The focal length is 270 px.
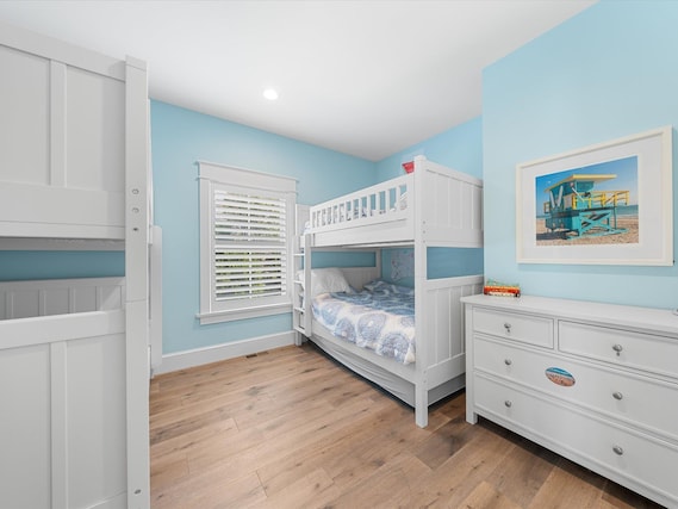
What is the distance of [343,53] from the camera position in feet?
6.53

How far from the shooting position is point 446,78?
2236mm

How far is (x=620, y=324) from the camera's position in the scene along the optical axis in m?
1.12

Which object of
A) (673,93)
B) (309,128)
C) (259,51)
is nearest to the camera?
(673,93)

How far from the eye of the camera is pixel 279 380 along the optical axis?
2.40 m

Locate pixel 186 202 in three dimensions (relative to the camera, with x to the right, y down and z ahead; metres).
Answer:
(-1.52, -0.53, 2.80)

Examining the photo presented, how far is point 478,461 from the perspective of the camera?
1396 millimetres

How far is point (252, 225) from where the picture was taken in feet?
10.3

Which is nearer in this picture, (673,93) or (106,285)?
(673,93)

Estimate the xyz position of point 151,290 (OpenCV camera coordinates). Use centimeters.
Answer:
(-152, 29, 229)

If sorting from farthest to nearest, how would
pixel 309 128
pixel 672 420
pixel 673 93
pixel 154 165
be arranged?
pixel 309 128 > pixel 154 165 > pixel 673 93 > pixel 672 420

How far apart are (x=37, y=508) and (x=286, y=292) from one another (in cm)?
261

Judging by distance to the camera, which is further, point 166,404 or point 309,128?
point 309,128

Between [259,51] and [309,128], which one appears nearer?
[259,51]

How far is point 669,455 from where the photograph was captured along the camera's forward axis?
1.02 metres

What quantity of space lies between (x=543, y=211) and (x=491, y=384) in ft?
3.86

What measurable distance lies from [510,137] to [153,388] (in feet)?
11.4

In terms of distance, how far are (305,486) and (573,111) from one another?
262cm

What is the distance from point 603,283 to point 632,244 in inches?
9.8

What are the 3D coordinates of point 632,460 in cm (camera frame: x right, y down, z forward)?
(127, 89, 110)

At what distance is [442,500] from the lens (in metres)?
1.19

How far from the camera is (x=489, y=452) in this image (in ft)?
4.80

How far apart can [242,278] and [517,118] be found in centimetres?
294
